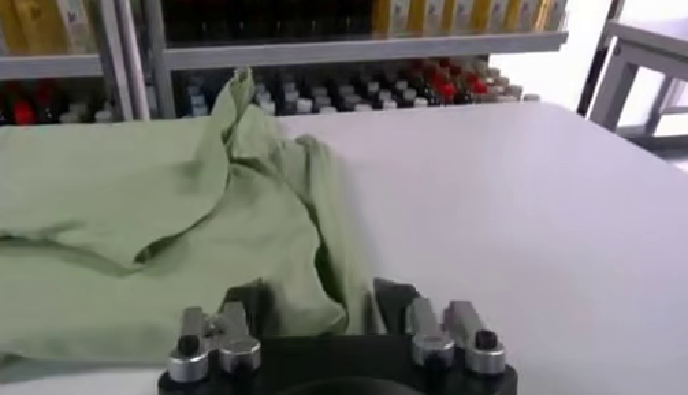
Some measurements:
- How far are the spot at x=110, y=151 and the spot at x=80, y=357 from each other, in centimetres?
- Close to 19.7 cm.
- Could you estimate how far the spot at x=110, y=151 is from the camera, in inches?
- About 13.5 in.
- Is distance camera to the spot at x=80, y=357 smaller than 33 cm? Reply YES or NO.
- YES.
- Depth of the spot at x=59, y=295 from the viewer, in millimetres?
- Depth: 218 mm.
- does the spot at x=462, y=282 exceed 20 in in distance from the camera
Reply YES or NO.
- NO.
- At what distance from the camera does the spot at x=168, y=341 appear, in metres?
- Somewhere near 0.201 m.
